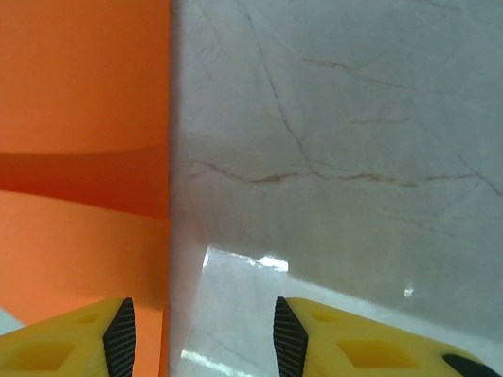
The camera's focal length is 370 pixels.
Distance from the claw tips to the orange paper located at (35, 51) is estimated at 3.5 in.
